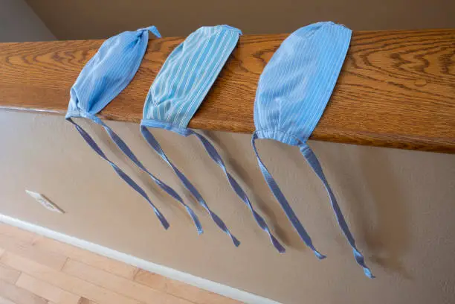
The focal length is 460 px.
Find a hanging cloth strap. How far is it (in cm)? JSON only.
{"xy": [334, 206], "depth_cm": 82.5}
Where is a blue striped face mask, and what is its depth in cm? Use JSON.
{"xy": [302, 105], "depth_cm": 74.6}
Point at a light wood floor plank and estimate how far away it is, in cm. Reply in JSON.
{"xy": [87, 257], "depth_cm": 195.3}
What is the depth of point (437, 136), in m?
0.671
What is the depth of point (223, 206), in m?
1.132
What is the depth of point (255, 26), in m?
2.395
